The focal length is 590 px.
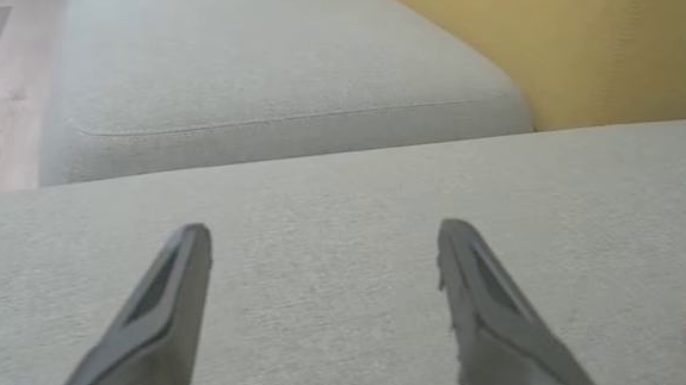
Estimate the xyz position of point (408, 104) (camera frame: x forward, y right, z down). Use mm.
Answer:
(652, 72, -99)

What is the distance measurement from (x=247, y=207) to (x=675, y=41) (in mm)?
551

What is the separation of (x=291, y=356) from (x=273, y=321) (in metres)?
0.024

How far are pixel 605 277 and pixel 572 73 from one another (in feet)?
1.502

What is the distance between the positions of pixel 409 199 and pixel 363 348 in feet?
0.459

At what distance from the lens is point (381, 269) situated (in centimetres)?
32.3

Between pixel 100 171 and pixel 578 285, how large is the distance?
437mm

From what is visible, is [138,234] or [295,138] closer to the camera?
[138,234]

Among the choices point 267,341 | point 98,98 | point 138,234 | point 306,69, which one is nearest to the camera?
point 267,341

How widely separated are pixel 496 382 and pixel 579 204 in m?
0.341

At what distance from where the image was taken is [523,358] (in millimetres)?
78

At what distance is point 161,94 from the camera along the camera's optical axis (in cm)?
59.7

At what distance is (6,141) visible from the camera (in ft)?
4.018

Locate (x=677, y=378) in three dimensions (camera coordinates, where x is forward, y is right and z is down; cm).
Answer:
(27.0, 15.3, 8.5)

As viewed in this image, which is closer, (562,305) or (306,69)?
(562,305)

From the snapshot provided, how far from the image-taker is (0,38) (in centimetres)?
178.1

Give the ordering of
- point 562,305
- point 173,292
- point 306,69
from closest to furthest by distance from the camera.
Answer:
1. point 173,292
2. point 562,305
3. point 306,69

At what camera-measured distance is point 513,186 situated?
414mm

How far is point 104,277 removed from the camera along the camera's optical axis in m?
0.311

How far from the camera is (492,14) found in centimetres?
83.3

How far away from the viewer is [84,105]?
592 mm

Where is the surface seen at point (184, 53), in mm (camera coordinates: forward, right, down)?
(668, -185, -163)

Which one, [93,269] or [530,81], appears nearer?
[93,269]
